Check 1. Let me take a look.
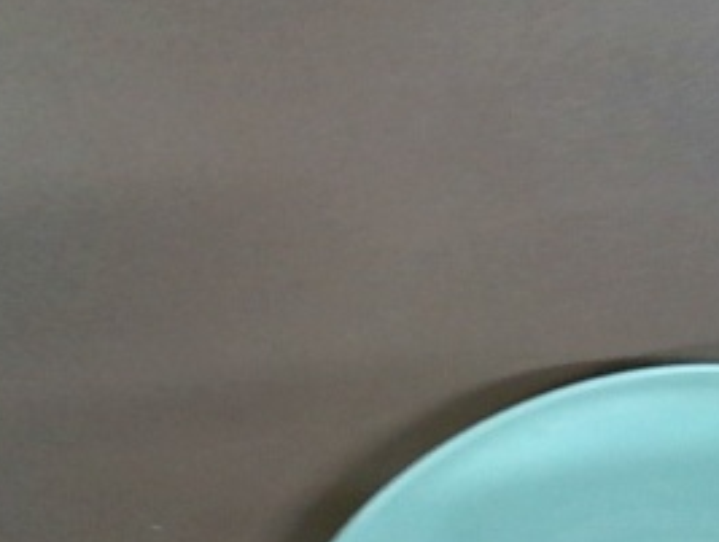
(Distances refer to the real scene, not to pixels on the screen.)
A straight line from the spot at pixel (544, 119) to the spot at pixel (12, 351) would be 0.116 m long.
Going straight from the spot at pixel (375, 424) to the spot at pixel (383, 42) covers 0.077 m.
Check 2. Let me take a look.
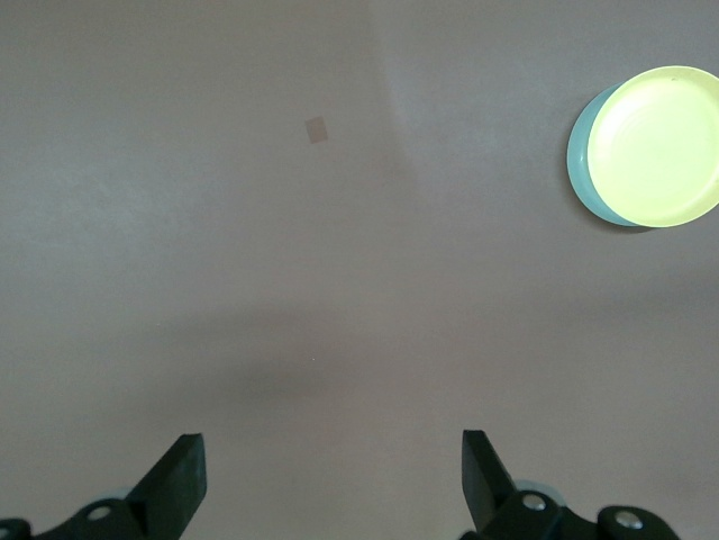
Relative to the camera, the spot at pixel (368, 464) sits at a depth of 0.616 m.
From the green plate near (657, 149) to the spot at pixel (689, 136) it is 0.037 m.
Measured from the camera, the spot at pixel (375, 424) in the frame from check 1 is 0.215 m away.
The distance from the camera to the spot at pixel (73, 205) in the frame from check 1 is 0.209 m.
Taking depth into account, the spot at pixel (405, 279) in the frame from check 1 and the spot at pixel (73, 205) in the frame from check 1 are 0.067 m apart.
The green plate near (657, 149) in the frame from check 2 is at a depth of 0.522 m.
